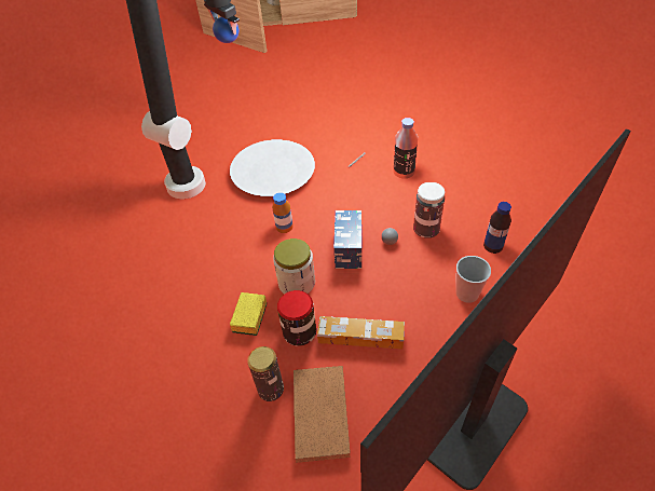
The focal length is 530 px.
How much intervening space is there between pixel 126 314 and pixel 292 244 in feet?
1.351

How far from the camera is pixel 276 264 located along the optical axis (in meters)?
1.175

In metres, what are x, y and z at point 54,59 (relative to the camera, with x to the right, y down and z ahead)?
(-0.979, -0.667, 1.972)

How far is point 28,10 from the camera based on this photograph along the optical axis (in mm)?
2234

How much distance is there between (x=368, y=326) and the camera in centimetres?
113.2

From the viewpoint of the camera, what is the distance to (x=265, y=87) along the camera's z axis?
1.801m

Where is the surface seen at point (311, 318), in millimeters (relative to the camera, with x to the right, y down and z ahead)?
(-33, 152, 1101)

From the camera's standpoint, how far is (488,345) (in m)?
0.746

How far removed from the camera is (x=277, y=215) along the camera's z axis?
52.02 inches

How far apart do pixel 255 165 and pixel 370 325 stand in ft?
2.109

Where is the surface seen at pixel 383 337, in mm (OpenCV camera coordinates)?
(118, 193, 1113)

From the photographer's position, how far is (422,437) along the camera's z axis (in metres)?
0.704

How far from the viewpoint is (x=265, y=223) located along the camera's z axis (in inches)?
54.89

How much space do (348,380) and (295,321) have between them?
0.167 metres

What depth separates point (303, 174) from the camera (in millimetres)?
1494

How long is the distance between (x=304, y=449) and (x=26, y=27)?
202.3 cm

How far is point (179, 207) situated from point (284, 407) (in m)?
0.649

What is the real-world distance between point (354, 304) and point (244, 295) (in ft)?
0.818
